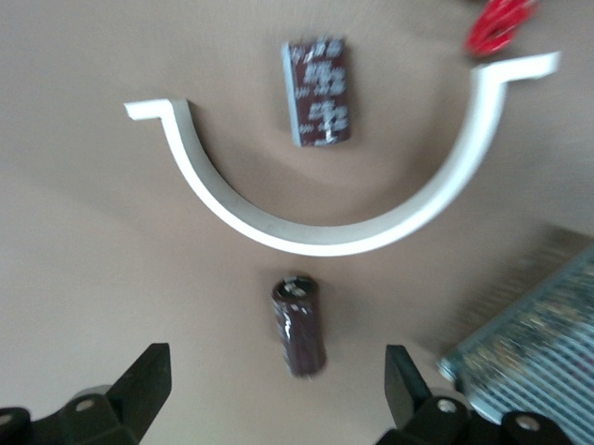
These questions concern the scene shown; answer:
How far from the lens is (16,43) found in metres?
0.213

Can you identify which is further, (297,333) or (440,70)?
(297,333)

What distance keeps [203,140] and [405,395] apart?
170mm

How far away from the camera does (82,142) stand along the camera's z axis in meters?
0.231

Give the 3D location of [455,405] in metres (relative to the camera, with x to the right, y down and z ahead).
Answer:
(0.045, 0.052, 0.102)

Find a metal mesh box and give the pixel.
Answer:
(532, 363)

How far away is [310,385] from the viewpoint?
0.277 m

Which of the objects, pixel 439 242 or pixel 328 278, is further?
pixel 328 278

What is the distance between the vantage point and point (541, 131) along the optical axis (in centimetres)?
17.7

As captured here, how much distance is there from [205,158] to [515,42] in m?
0.167

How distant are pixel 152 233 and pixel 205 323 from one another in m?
0.078

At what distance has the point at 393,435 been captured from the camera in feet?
0.277

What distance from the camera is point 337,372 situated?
26.6 cm

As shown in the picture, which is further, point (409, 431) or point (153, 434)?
point (153, 434)

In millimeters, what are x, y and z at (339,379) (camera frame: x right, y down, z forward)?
(31, 118, 269)

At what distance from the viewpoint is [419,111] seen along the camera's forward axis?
185mm

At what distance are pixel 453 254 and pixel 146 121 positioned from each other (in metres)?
0.197

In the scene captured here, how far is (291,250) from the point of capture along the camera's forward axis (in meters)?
0.206
